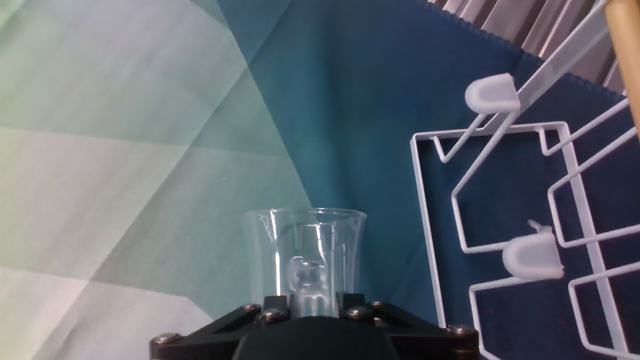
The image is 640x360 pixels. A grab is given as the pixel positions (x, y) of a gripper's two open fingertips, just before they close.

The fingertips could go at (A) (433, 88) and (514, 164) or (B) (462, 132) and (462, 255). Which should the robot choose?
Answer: A

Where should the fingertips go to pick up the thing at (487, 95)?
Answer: [[430, 74], [534, 163]]

